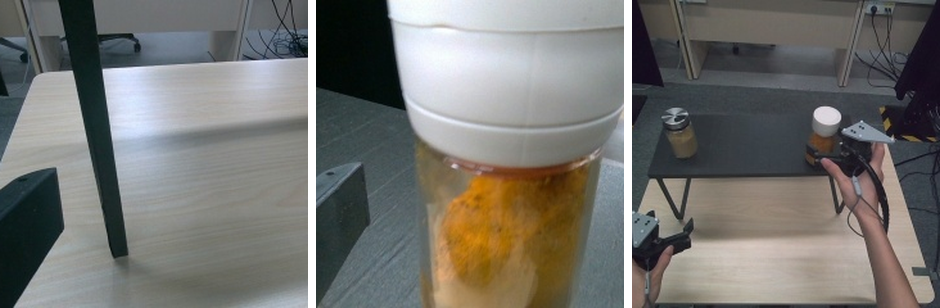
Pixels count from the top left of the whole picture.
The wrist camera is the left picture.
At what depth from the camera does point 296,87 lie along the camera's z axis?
443 mm

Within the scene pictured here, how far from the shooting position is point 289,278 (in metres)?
0.203

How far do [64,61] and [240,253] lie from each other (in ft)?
6.452

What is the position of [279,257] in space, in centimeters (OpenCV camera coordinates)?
(10.1, 8.3, 21.7)

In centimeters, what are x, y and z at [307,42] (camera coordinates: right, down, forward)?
(117.5, -85.2, 205.2)

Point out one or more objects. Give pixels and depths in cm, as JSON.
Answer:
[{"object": "shelf leg", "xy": [95, 129], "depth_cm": 14.2}]

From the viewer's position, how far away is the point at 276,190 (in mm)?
272

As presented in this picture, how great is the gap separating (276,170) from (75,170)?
217mm

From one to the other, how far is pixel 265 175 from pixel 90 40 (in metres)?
0.236

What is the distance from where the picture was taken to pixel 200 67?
0.504 m

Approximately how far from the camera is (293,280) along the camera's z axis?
202 millimetres

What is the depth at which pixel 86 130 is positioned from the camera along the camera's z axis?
14.3cm

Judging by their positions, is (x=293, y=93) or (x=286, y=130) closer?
(x=286, y=130)

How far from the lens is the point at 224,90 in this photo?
1.431 ft

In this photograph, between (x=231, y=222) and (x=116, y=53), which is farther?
(x=116, y=53)

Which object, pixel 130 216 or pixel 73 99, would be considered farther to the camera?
pixel 73 99

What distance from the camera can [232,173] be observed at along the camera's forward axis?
0.293 m

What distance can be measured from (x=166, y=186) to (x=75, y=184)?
92 millimetres
